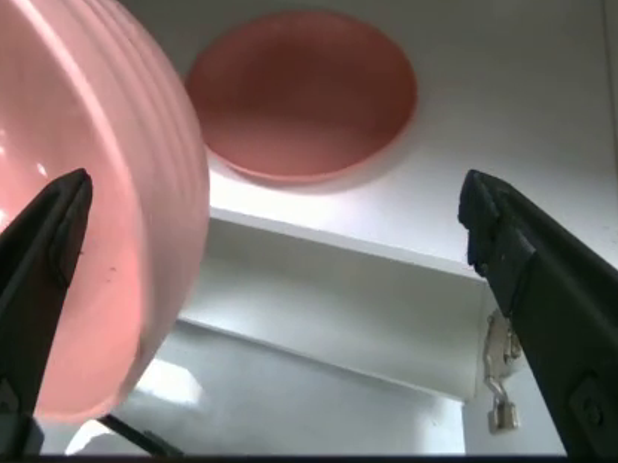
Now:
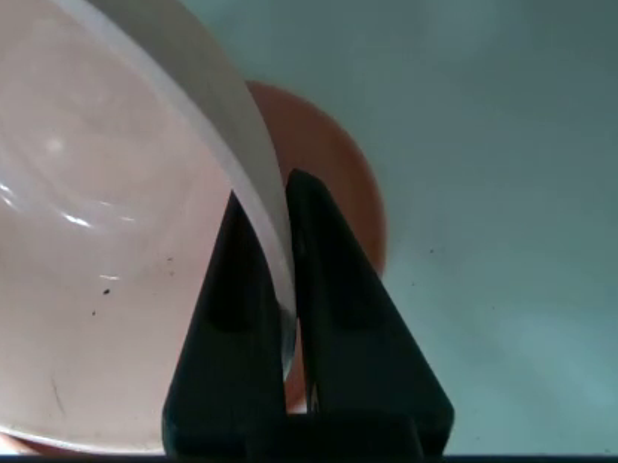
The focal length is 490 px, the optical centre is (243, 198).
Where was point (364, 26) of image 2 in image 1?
out of view
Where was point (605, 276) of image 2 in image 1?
[513, 138]
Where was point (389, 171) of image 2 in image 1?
[421, 80]
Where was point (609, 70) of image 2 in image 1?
[551, 49]
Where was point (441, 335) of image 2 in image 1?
[431, 152]
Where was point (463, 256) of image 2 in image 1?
[450, 122]
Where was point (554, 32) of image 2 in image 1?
[531, 23]
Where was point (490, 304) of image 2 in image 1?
[457, 143]
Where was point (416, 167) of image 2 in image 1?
[436, 80]
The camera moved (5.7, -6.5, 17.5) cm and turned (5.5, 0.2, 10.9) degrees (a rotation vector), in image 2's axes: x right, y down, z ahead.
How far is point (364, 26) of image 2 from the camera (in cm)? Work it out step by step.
Same point in image 1: out of view, so can't triangulate
Estimated depth ~ 24.6 cm
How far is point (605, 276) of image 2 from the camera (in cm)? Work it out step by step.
Same point in image 1: (513, 138)
Lens distortion: small
Without the rotation = (513, 138) rotated by (-5.5, -0.2, -10.9) degrees = (496, 136)
Parallax in y = 136 - 276 = -140 px
Pixels from centre = 136 - 198 = -62 px
Depth = (focal length * move down - pixels from centre * move ahead) / parallax = (490 * (-6.5) - (-62) * 17.5) / (-140) = (-3185 - (-1085)) / (-140) = -2100 / (-140) = 15.0 cm
